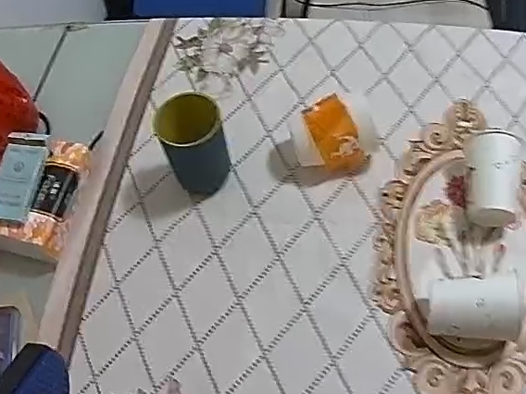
- Should I tell a person facing the camera to turn to their left from the dark teal cup at pixel (187, 123) to find the white paper cup at pixel (495, 156)?
= yes
- Which way should the white paper cup at pixel (495, 156) be pushed to move it toward the middle of the photo, left or right?
= left
